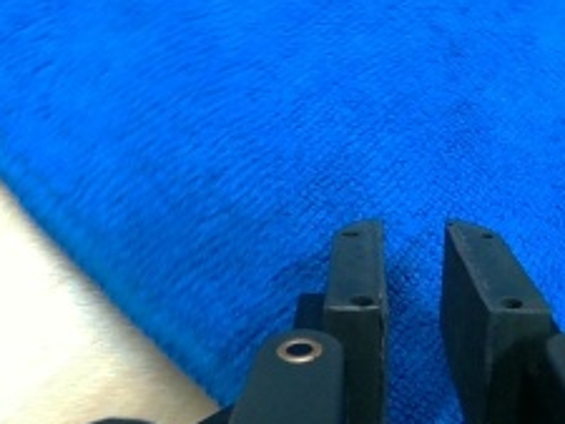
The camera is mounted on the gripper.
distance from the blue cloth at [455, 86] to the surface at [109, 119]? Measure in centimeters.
9.7 centimeters.
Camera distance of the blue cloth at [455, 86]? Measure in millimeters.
159 millimeters.
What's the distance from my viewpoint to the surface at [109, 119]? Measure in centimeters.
12.2 centimeters.
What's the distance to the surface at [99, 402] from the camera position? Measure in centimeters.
11.4 centimeters.
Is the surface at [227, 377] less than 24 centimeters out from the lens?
Yes.
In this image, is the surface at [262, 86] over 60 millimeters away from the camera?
Yes.
